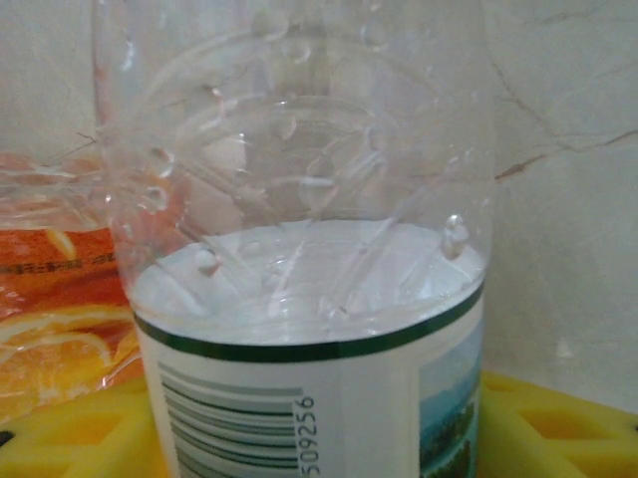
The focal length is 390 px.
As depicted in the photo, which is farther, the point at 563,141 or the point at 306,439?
the point at 563,141

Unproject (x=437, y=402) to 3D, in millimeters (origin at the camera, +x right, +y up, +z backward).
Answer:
(20, -26, -63)

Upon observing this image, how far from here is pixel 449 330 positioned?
61 mm

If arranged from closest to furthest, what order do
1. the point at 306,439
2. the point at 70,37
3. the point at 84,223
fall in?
the point at 306,439 < the point at 84,223 < the point at 70,37

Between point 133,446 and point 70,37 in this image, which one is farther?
point 70,37

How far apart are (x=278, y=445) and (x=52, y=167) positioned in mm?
129

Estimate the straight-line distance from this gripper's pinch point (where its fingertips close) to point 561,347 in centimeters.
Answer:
6.1

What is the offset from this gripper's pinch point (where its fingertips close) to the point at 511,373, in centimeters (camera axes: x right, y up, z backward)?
(5.0, 0.0, -0.9)

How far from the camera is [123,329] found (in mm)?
90

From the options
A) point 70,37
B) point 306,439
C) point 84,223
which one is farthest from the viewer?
point 70,37

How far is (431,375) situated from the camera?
0.200ft

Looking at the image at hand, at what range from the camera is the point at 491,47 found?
0.279 feet

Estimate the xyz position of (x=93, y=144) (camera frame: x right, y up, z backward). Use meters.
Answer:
(-0.073, 0.032, -0.128)

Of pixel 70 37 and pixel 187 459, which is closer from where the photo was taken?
pixel 187 459

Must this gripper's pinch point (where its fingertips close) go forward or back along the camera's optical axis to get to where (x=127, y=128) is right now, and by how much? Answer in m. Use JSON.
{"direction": "forward", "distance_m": 0.024}

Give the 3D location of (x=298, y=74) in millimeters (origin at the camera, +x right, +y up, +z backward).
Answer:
(-4, 42, -98)

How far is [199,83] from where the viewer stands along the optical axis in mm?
103

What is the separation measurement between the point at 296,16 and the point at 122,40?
5.3 centimetres

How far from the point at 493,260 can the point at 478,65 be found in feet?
0.151

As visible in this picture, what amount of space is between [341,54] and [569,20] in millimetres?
48

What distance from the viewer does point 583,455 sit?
5.7 cm

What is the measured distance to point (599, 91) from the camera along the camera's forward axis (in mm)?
81

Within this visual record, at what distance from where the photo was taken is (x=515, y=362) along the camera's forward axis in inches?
3.98

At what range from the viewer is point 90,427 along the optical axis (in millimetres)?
70

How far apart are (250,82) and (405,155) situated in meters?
0.044

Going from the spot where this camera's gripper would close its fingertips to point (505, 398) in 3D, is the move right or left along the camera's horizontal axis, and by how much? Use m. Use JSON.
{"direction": "right", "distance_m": 0.034}

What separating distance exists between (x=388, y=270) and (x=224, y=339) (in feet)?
0.091
